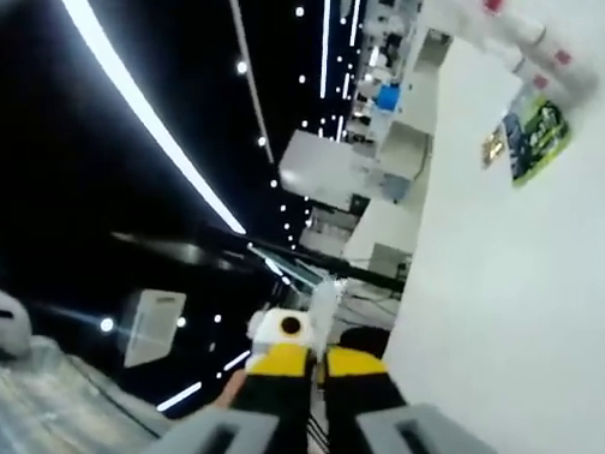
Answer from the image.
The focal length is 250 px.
Which of the spot at pixel (403,143) and the spot at pixel (437,248) is at the front, depth-wise?
A: the spot at pixel (437,248)
B: the spot at pixel (403,143)
A
Can you estimate how far the spot at pixel (167,131) is from the spot at pixel (437,248)?
A: 4.67 metres
B: 2.13 metres
C: 22.43 metres
D: 10.23 metres
B
Judging from the image, how far is the spot at pixel (295,329) from the spot at pixel (177,126)?
A: 4.58 metres
B: 2.88 metres
B
Tell me the distance from the viewpoint to the spot at pixel (295,329).
A: 0.16 metres
B: 0.26 metres
B
How far is the spot at pixel (177,126) from me, looking through this camera?
A: 8.73 metres
B: 1.28 metres
C: 2.43 metres
D: 4.61 metres
C
Please tell me the depth of the spot at pixel (310,171) as seen from the camera.
A: 15.40 metres
B: 10.37 metres
C: 6.98 metres
D: 4.70 metres
D
Please tell me whether the spot at pixel (174,357) or the spot at pixel (167,131) is farther from the camera.
A: the spot at pixel (167,131)
B: the spot at pixel (174,357)
B
